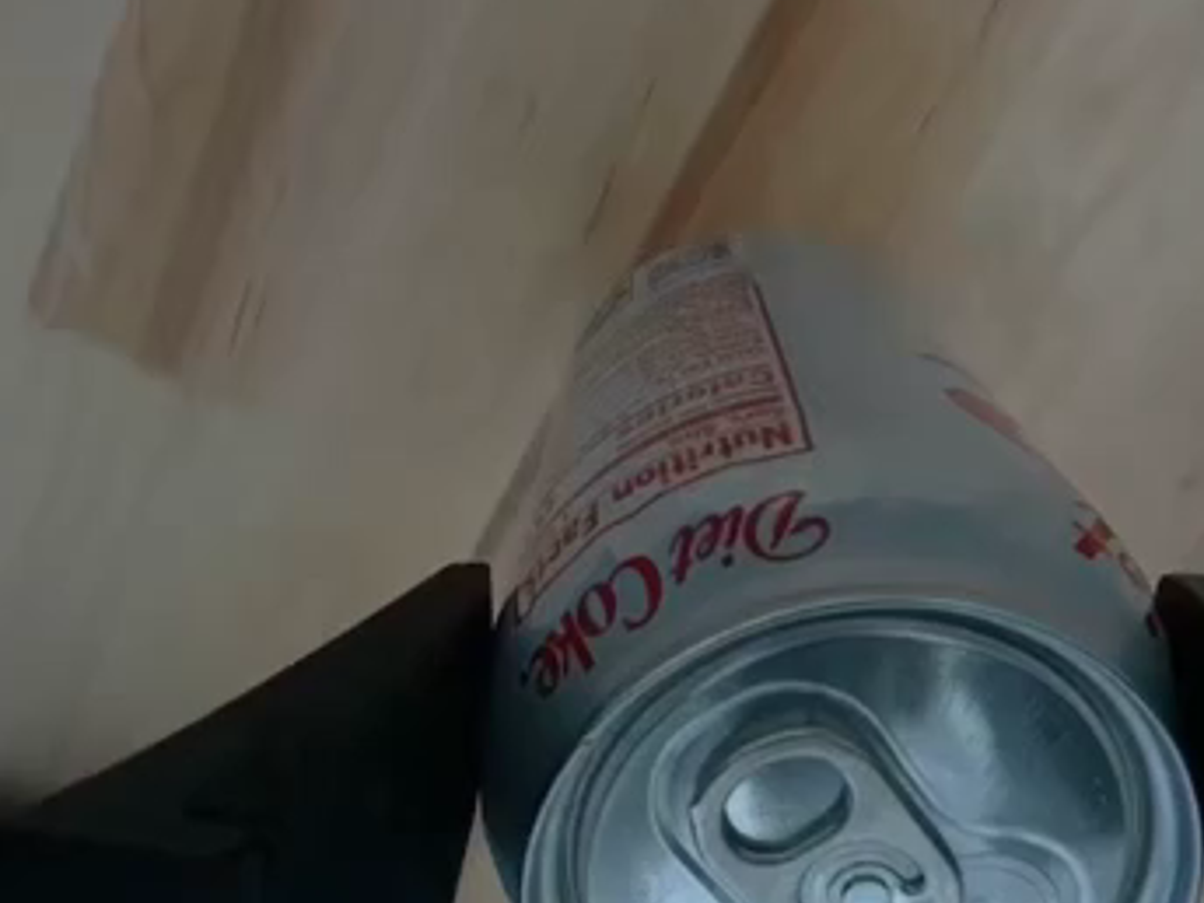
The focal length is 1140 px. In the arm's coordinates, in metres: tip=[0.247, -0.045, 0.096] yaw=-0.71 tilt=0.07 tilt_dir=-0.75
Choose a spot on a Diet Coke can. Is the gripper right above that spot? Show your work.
Diet Coke can: at (831, 743)
Spot straight below the gripper: (853, 635)
Gap right in the image ≈ -0.005 m
Gap up in the image ≈ 0.003 m
Image right, in the arm's axes = (cos(yaw), sin(yaw)) = (cos(-0.71), sin(-0.71)) = (0.758, -0.652)
Image up, in the arm's axes = (-sin(yaw), cos(yaw)) = (0.652, 0.758)
Move = gap right · image right + gap up · image up = -0.005 · (0.758, -0.652) + 0.003 · (0.652, 0.758) = (-0.002, 0.006) m
New position = tip + move = (0.247, -0.045) + (-0.002, 0.006) = (0.245, -0.039) m
Length of the move = √((-0.002)² + 0.006²) = 0.006 m
Lined up (within 0.02 m)? 0.006 < 0.02, so yes
